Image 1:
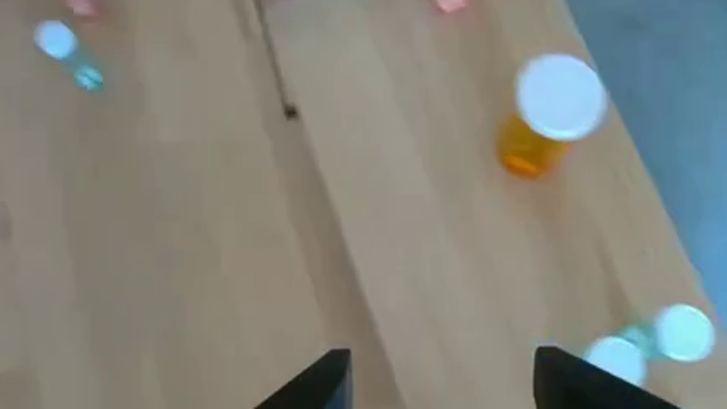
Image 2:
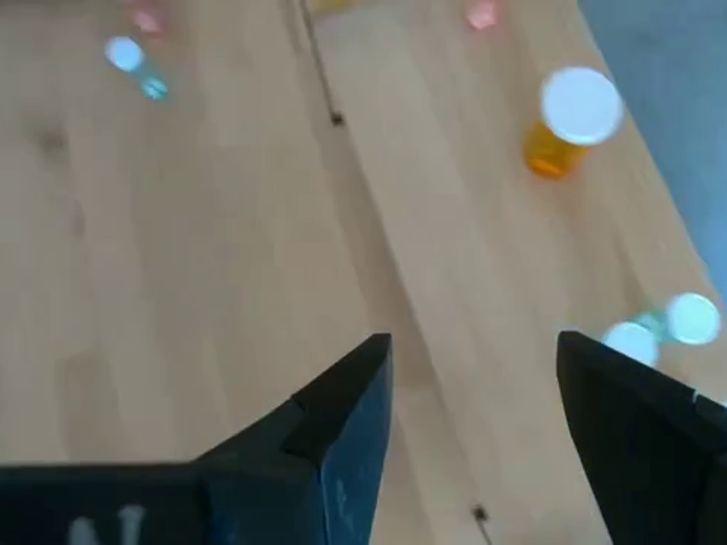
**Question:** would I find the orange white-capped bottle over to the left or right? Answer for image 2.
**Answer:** right

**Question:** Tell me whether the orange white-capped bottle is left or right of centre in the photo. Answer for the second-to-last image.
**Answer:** right

